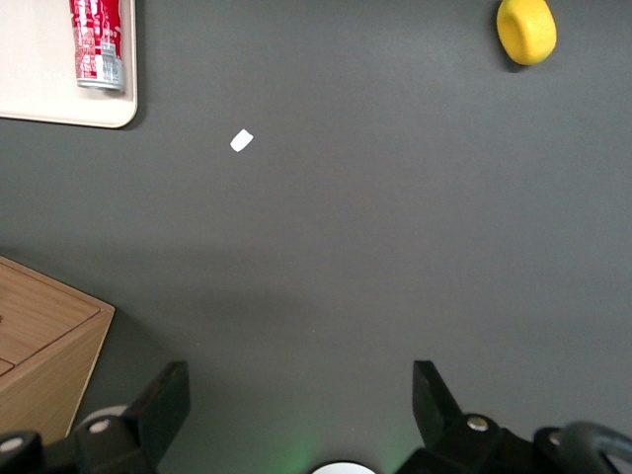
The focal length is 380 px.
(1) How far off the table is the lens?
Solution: It's 51.7 centimetres up.
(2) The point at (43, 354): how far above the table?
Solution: It's 13.5 centimetres up.
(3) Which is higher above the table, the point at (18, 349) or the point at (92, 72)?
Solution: The point at (18, 349) is higher.
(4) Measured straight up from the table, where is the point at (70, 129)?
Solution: It's 0.0 centimetres up.
